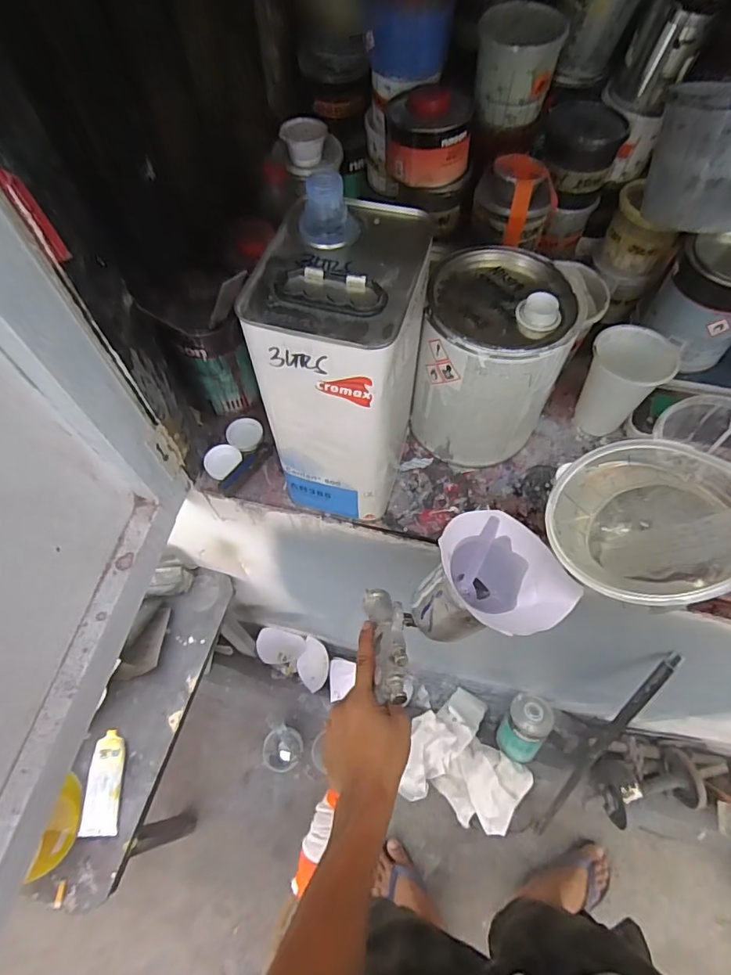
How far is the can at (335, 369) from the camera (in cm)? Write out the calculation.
Endpoints: (340, 176), (295, 504)
Physical size ≈ 33.1 cm
Size in the image = sqrt((340 - 295)^2 + (504 - 176)^2) = 331 px
Focal length ≈ 500 px
Depth = focal length * physical size / size in the image = 500 * 33.1 / 331 = 50.0 cm
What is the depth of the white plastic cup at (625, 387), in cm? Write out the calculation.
Endpoints: (632, 324), (600, 438)
Physical size ≈ 14.5 cm
Size in the image = sqrt((632 - 600)^2 + (438 - 324)^2) = 118 px
Depth = focal length * physical size / size in the image = 500 * 14.5 / 118 = 61.4 cm
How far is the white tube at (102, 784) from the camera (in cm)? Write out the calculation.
Endpoints: (115, 729), (96, 838)
Physical size ≈ 17.3 cm
Size in the image = sqrt((115 - 96)^2 + (838 - 729)^2) = 111 px
Depth = focal length * physical size / size in the image = 500 * 17.3 / 111 = 77.9 cm
